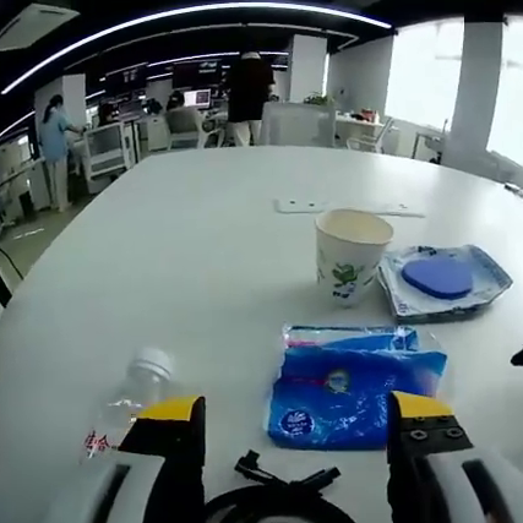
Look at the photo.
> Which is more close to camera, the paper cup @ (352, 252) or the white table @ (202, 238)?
the paper cup
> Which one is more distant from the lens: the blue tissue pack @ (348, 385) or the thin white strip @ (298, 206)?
the thin white strip
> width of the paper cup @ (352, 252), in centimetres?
6.0 cm
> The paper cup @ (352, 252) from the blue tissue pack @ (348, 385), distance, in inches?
4.1 in
